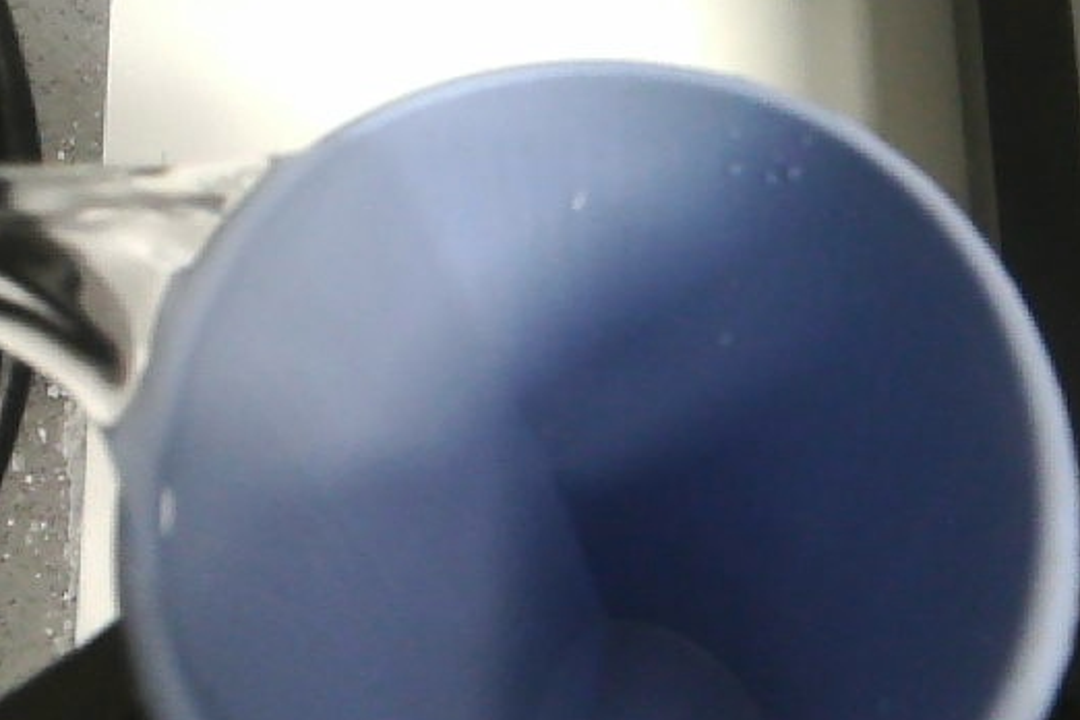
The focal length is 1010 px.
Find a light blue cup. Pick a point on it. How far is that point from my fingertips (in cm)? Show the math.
Where the fingertips would meet: at (605, 562), depth: about 11.7 cm
Light blue cup: at (588, 441), depth: about 12.5 cm
Ahead = object depth - fingertip depth = 12.5 - 11.7 = 0.8 cm
Right of the fingertips: about -0.2 cm
Down from the fingertips: about -1.3 cm
Total distance = sqrt(ahead^2 + right^2 + down^2) = sqrt(0.8^2 + (-0.2)^2 + (-1.3)^2) = 1.5 cm
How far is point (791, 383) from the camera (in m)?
0.103
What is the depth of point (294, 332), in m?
0.086
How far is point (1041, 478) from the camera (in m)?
0.073
